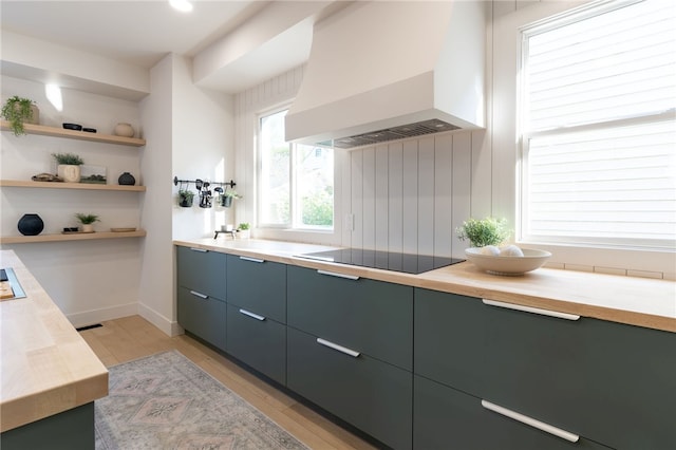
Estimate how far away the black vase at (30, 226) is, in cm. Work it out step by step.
Edge pixels: (17, 225), (44, 225)
Real size ≈ 24.3 cm
Apparent size = 44 - 17 = 27 px
Focal length ≈ 350 px
Distance from the camera = focal length * real size / apparent size = 350 * 24.3 / 27 = 315.0 cm
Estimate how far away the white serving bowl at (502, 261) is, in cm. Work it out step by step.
Edge pixels: (465, 253), (551, 256)
Real size ≈ 35.3 cm
Apparent size = sqrt((551 - 465)^2 + (256 - 253)^2) = 86 px
Distance from the camera = focal length * real size / apparent size = 350 * 35.3 / 86 = 143.7 cm
